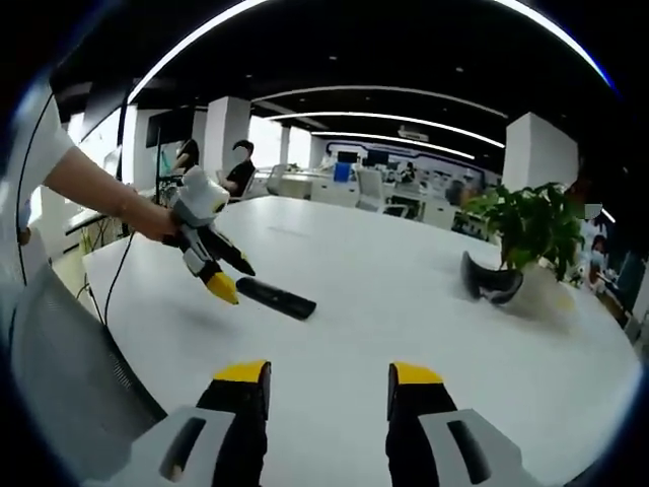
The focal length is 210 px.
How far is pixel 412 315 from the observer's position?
337 millimetres

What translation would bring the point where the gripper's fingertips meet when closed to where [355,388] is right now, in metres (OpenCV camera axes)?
(0.021, 0.089, 0.080)

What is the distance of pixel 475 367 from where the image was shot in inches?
8.76

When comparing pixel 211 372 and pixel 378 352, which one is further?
pixel 378 352

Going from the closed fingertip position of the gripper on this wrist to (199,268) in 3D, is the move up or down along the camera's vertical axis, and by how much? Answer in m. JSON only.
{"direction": "up", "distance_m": 0.044}

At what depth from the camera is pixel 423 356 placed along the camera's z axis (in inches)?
9.89

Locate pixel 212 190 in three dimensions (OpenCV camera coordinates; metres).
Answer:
(-0.160, -0.097, 0.259)

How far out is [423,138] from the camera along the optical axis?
4141 millimetres

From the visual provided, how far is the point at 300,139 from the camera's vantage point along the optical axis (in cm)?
453.2

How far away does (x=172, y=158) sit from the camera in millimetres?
1389

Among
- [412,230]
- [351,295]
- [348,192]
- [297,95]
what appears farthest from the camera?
[297,95]

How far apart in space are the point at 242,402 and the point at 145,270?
0.487 meters

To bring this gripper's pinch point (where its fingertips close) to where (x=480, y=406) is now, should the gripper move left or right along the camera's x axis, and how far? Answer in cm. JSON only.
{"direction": "right", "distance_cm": 17.8}

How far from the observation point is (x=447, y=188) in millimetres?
2769

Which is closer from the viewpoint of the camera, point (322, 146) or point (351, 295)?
point (351, 295)

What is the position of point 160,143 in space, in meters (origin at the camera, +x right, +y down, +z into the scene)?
(-1.337, -0.936, 1.138)

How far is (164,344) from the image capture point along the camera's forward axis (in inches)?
8.33

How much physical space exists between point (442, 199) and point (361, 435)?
320.8cm

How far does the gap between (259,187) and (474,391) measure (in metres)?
3.024

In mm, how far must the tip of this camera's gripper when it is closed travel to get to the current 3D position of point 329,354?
140

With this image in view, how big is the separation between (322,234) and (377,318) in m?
0.400

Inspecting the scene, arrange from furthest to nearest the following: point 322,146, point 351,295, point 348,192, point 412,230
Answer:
point 322,146 > point 348,192 > point 412,230 > point 351,295

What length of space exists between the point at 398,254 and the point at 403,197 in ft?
7.449

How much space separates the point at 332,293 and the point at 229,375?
301 millimetres

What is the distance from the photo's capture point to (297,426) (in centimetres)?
15.8

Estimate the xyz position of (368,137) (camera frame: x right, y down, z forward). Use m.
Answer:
(1.023, -2.962, 4.510)
